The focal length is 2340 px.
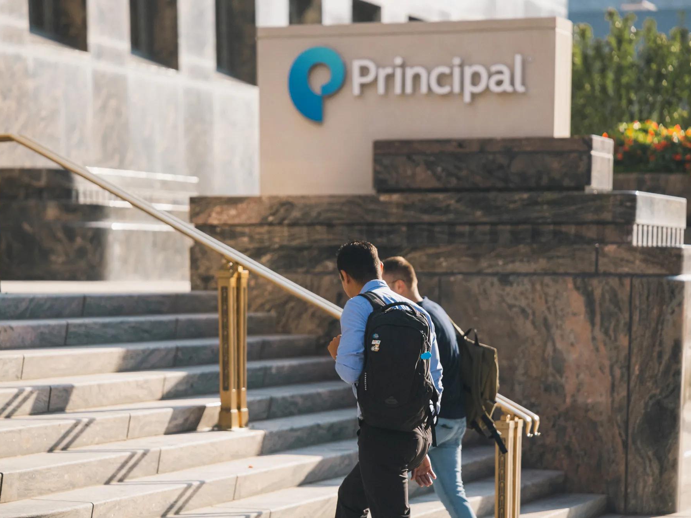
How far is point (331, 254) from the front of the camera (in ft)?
67.5

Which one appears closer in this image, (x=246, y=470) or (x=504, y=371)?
(x=246, y=470)

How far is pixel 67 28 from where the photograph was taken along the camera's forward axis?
95.4 ft

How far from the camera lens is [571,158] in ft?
64.8

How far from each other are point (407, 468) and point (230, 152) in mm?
24185

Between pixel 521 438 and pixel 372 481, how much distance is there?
428cm

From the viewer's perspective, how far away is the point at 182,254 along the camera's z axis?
29033 millimetres

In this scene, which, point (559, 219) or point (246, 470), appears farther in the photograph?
point (559, 219)

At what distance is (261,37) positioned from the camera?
71.8ft

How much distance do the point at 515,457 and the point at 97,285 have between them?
943 cm

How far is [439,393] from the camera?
1137 cm

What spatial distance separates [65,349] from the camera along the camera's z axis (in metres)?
16.1

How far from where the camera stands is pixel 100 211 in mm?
26065

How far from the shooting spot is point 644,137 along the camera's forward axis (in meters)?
25.9

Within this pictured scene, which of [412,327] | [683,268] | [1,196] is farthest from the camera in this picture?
[1,196]

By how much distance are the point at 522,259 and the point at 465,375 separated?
5877 millimetres

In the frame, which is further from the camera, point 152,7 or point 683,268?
point 152,7

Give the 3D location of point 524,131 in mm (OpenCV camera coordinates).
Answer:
(1574, -1120, 20530)

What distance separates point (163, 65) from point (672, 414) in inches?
613

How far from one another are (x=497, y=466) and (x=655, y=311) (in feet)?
14.2

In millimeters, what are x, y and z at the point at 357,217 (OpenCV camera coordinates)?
(105, -367, 20406)

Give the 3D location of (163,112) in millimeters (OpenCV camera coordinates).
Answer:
(-2478, -1996, 31830)

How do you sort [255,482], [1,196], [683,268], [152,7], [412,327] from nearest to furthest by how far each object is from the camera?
[412,327] < [255,482] < [683,268] < [1,196] < [152,7]
